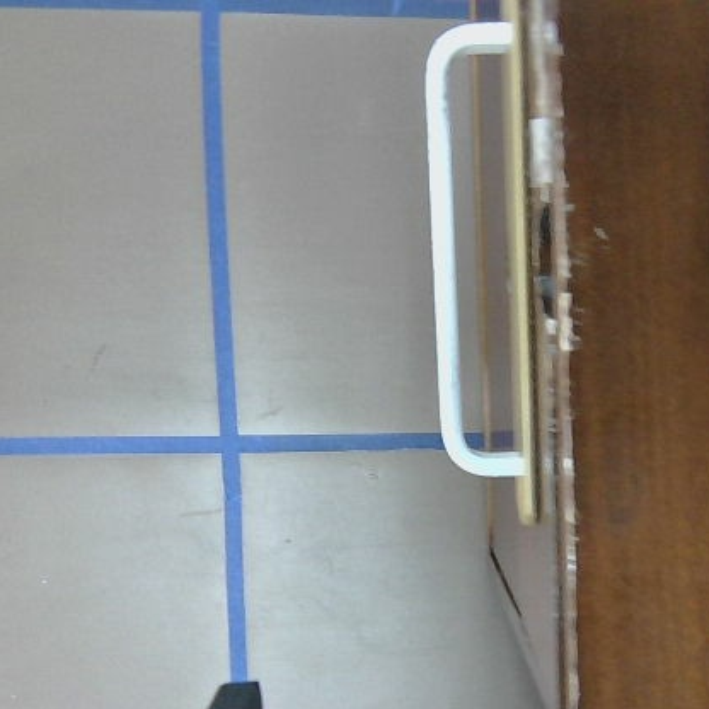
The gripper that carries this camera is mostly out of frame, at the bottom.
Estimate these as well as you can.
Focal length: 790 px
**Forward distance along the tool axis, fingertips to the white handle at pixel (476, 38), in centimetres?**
14.7 centimetres

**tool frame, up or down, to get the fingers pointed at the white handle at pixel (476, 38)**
up

